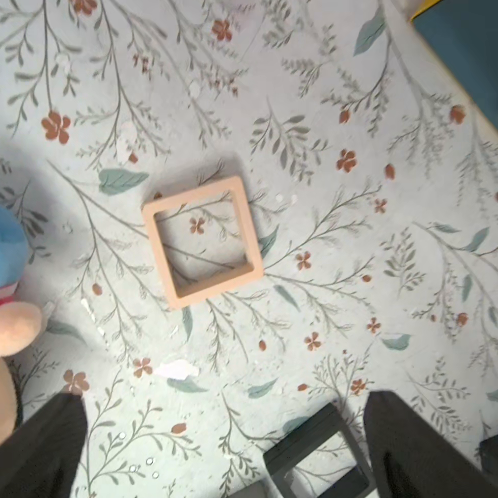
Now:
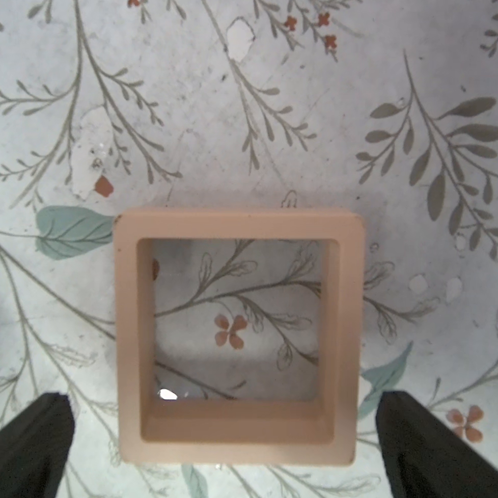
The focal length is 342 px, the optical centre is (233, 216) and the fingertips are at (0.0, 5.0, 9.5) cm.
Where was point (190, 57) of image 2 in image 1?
[172, 96]
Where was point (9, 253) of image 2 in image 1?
[84, 193]
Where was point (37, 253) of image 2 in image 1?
[100, 193]
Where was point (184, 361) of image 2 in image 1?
[175, 242]
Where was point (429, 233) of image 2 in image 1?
[282, 175]
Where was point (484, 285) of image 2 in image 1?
[306, 197]
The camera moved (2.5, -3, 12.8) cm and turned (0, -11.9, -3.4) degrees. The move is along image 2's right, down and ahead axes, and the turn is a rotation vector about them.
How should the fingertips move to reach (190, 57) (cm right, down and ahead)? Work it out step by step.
Match in image 1: (172, 96)
Lens distortion: small
Corrected for the turn = (172, 96) rotated by (0, 11.9, 3.4) degrees = (251, 96)
Parallax in x = 251 - 190 = 61 px
Pixels from centre = 251 - 233 = 18 px
Depth = (focal length · move right - pixels from centre · move ahead) / parallax = (342 · 2.5 - 18 · 12.8) / 61 = (855 - 230.4) / 61 = 624.6 / 61 = 10.2 cm
Right of the camera ≈ -1.3 cm
Down from the camera ≈ -4.5 cm
Offset = (right, down, depth) - fingertips = (-1.3, -4.5, 10.2) - (0.0, 5.0, 9.5) = (-1.3, -9.5, 0.7) cm
Between the fingers? no
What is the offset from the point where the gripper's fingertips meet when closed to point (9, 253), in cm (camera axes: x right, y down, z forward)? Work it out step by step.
Match in image 1: (84, 193)
Lens distortion: small
Corrected for the turn = (84, 193) rotated by (0, 11.9, 3.4) degrees = (164, 188)
Parallax in x = 164 - 9 = 155 px
Pixels from centre = 164 - 233 = -69 px
Depth = (focal length · move right - pixels from centre · move ahead) / parallax = (342 · 2.5 - (-69) · 12.8) / 155 = (855 - (-883.2)) / 155 = 1738.2 / 155 = 11.2 cm
Right of the camera = (x - centre x) · depth / focal length = (9 - 233) · 11.2 / 342 = -7.3 cm
Down from the camera = (y - centre y) · depth / focal length = (253 - 216) · 11.2 / 342 = 1.2 cm
Offset = (right, down, depth) - fingertips = (-7.3, 1.2, 11.2) - (0.0, 5.0, 9.5) = (-7.3, -3.8, 1.7) cm
Between the fingers? no
